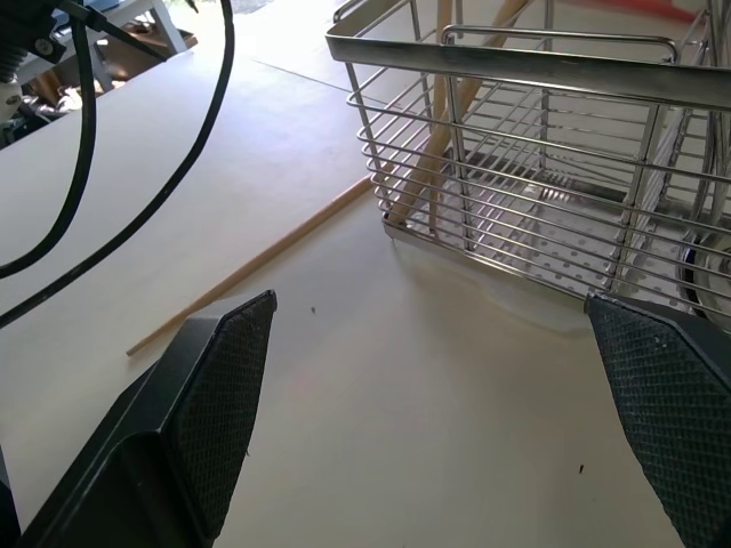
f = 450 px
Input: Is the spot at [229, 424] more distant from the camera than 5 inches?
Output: no
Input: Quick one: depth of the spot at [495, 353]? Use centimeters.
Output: 23.9 centimeters
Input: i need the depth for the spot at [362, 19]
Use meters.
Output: 0.222 meters
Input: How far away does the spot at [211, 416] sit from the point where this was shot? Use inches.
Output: 2.6 inches
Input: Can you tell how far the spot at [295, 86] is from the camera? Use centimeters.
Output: 51.3 centimeters
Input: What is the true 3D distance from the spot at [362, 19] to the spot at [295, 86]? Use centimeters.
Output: 31.3 centimeters
